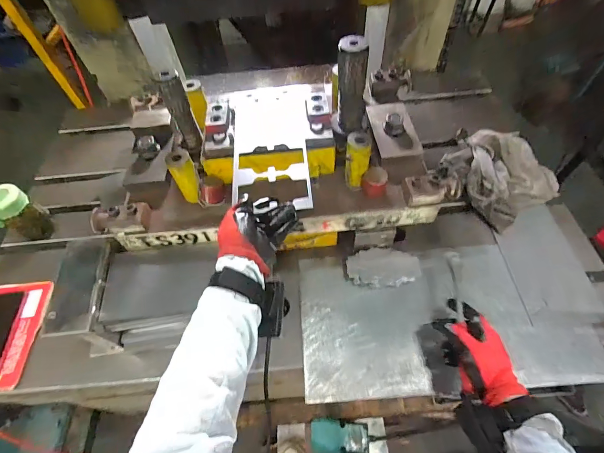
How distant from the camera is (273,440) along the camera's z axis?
1222 mm

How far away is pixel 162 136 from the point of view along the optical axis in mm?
681

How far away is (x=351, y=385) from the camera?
535 mm

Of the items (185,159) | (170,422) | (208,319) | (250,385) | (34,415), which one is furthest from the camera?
(34,415)

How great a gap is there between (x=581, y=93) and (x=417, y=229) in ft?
7.484

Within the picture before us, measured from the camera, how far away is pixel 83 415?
130.9 cm

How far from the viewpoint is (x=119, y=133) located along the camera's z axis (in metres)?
0.974

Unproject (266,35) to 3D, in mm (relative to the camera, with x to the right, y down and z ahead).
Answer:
(-241, -1295, 2223)

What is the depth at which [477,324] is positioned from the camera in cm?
48.9

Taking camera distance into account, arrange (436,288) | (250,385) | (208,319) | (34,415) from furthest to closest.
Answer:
(34,415) > (250,385) > (436,288) > (208,319)

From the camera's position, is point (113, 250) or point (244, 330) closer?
point (244, 330)

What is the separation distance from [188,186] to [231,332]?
1.033 feet

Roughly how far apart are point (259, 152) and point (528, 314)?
0.560m

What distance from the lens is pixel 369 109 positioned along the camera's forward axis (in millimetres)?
694

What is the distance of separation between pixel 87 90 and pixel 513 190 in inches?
53.38

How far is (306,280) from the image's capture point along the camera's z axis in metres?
0.648

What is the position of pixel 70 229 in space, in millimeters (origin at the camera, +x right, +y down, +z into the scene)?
(-548, 6, 776)

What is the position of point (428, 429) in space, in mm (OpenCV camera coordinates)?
(462, 744, 1202)

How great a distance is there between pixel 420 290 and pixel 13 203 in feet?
2.702

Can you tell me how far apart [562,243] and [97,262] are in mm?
883

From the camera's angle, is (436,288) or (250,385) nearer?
(436,288)

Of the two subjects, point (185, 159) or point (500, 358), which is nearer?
point (500, 358)

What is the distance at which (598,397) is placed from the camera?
137.8 centimetres
